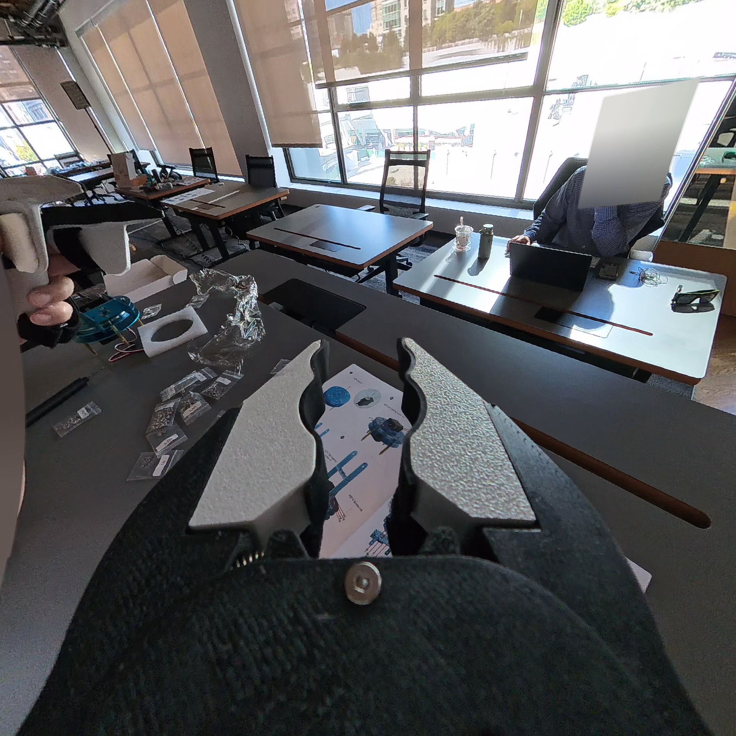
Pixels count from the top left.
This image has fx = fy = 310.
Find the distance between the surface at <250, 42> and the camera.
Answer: 3887 mm.
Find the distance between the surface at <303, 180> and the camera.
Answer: 4974 mm.
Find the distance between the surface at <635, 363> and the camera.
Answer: 1039 mm.
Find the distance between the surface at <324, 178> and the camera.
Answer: 4652 mm.
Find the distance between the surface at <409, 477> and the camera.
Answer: 72 mm.
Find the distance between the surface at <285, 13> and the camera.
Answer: 3429 mm.
